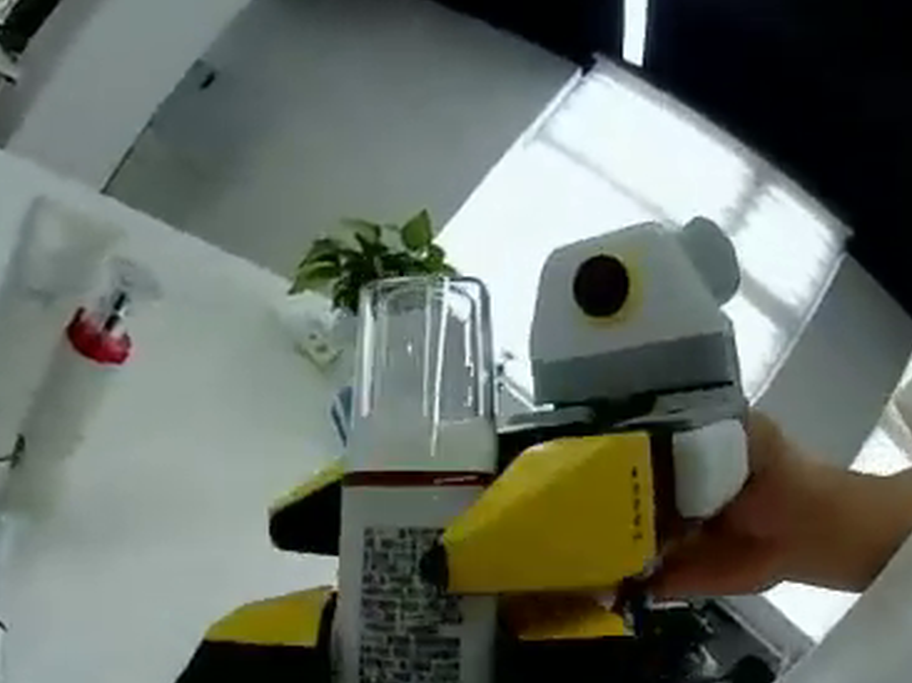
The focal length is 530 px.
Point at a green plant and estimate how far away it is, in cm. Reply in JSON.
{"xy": [372, 255], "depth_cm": 108.3}
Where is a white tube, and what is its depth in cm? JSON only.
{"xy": [36, 330], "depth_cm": 21.6}
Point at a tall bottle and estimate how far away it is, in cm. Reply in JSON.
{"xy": [414, 679], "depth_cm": 7.8}
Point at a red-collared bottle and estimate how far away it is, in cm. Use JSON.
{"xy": [98, 342], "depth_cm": 25.0}
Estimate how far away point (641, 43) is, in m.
1.961
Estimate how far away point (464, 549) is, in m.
0.070
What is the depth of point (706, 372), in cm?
15.5
